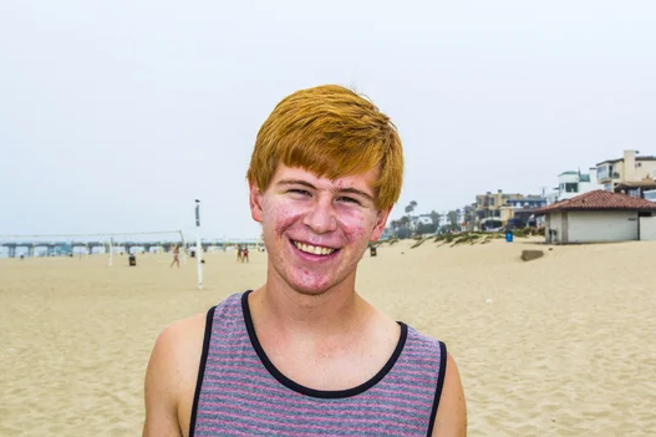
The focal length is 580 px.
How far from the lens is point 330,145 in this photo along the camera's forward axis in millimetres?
1268

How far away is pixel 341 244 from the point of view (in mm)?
1330

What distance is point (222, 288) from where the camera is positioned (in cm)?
2095

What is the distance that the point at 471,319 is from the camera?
38.1 feet

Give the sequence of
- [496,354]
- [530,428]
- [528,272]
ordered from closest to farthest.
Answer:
[530,428], [496,354], [528,272]

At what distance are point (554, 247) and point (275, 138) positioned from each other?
30046 millimetres

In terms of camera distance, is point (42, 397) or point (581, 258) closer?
point (42, 397)

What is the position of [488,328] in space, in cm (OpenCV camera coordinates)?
(292, 199, 1055)

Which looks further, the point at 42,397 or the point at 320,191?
the point at 42,397

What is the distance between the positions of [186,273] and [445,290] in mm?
17627

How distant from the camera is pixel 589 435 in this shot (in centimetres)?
517

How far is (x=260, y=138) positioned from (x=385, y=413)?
678 millimetres

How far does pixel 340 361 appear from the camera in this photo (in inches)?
52.7

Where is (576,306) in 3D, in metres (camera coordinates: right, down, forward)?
(5.31, 1.88, 12.36)

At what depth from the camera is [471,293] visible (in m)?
16.4

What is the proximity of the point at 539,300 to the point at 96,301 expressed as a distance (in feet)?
38.3

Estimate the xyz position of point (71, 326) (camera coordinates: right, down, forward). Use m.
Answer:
(-5.07, 2.14, 11.51)

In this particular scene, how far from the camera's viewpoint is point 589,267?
67.2 feet

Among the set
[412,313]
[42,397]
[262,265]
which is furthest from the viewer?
[262,265]

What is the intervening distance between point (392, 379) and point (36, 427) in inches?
212

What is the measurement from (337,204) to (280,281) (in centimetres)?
22

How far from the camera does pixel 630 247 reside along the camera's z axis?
2414cm
